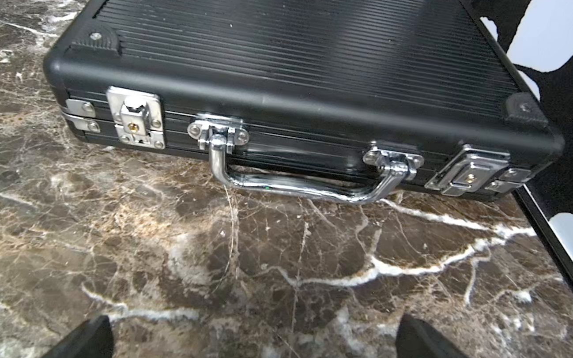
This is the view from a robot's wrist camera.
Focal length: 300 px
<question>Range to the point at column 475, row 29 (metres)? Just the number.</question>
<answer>0.245</answer>
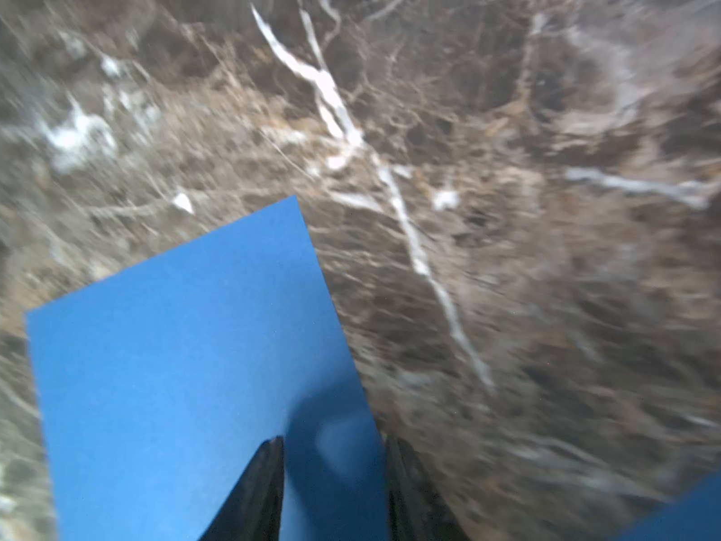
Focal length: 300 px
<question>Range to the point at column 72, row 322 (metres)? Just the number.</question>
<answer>0.108</answer>
